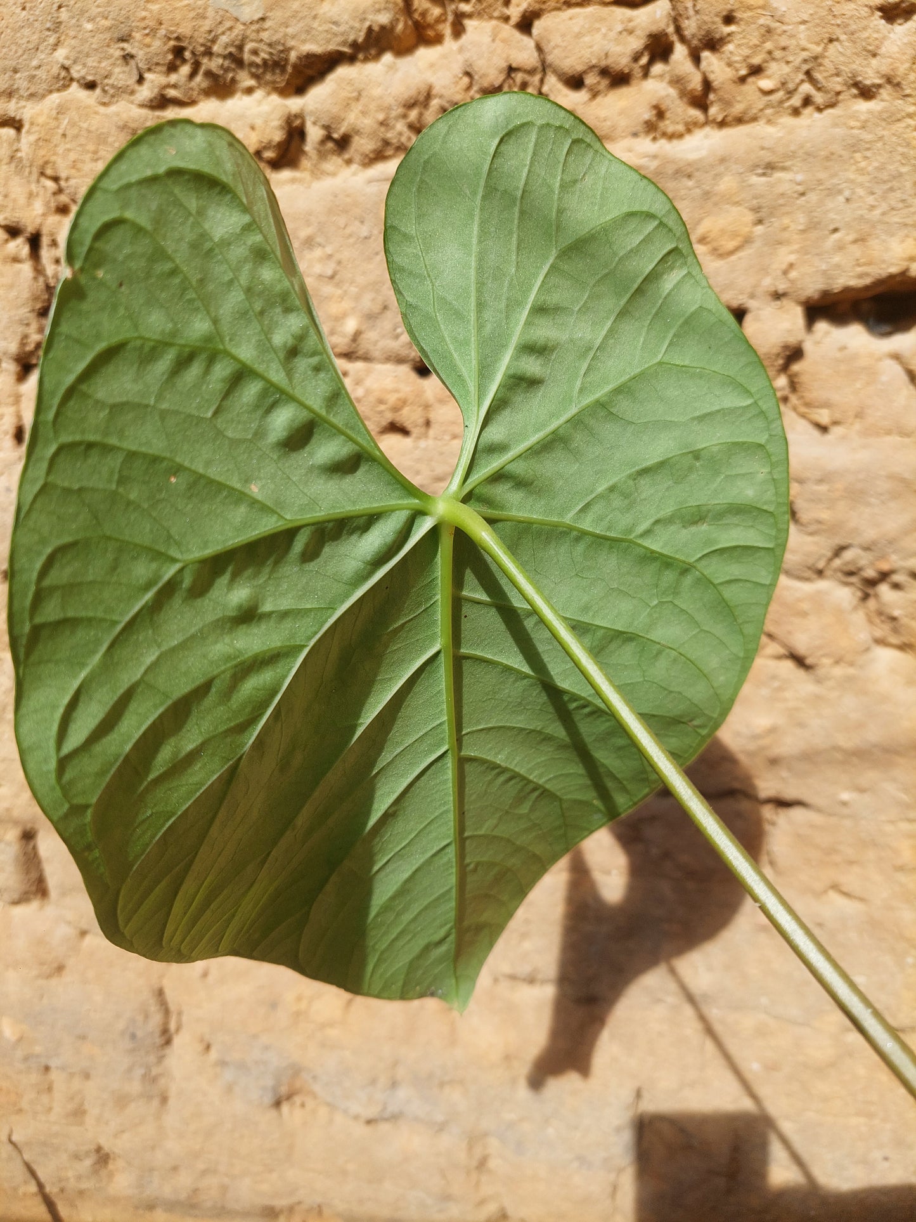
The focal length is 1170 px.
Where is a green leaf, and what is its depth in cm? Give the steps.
Location: (340, 589)
Endpoints: (175, 955), (584, 131)
Span in the image = √((584 - 175)² + (955 - 131)²) = 920 px
Actual span ≈ 25.0 cm
Depth = focal length · actual span / span in the image = 1170 · 25.0 / 920 = 31.8 cm
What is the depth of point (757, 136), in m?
0.393
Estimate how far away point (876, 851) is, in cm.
41.8
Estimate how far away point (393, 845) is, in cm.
36.0
